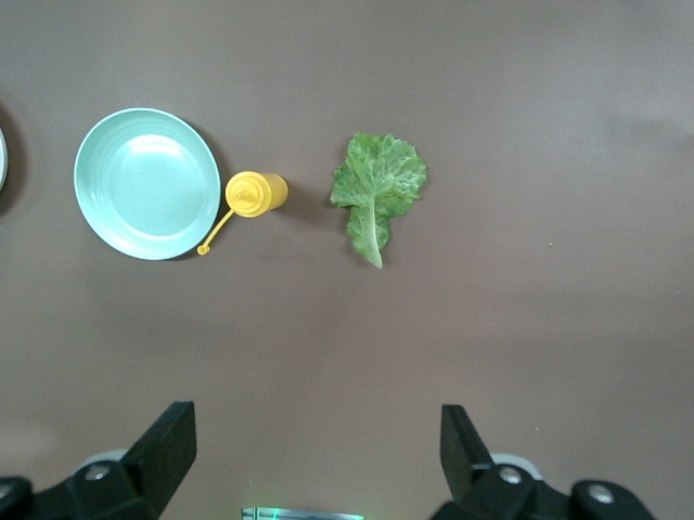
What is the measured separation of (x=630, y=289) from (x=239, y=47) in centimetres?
62.4

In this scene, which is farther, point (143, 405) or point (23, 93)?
point (143, 405)

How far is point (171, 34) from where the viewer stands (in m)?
0.540

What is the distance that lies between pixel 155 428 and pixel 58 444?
0.720 metres

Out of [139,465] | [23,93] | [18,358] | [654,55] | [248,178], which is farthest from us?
[18,358]

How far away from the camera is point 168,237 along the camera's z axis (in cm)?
58.4

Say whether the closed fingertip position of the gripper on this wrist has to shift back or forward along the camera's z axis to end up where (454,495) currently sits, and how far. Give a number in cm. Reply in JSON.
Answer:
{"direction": "back", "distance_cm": 3.6}

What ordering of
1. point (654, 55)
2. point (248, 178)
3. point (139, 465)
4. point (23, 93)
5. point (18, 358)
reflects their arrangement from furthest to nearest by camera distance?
point (18, 358)
point (23, 93)
point (654, 55)
point (248, 178)
point (139, 465)

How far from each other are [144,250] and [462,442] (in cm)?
56.1

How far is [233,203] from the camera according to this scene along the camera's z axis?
429 millimetres

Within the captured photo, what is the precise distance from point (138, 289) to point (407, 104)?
462 mm

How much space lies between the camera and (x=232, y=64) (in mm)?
544

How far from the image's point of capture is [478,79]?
0.536 m

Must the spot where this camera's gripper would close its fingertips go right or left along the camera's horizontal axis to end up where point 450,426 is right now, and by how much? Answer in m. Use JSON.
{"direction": "right", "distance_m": 0.043}

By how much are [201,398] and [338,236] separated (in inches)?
12.97

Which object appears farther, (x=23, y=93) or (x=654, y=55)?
(x=23, y=93)

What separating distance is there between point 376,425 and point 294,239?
1.012ft

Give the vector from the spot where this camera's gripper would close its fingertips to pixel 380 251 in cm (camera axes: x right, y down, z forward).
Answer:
(5.3, -7.4, 42.3)

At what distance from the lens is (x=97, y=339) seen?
0.630 m

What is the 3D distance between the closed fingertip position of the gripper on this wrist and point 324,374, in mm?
475

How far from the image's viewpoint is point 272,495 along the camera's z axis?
0.671m

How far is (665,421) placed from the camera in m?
0.618

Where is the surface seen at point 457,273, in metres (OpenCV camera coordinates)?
(0.150, 0.016, 0.587)

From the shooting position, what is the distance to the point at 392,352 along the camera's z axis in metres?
0.614

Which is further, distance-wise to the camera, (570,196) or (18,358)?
(18,358)

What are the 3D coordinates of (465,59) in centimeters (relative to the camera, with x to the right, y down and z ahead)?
(14.8, -25.9, 53.1)

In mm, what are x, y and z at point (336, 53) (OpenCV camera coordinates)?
(-17, -268, 537)
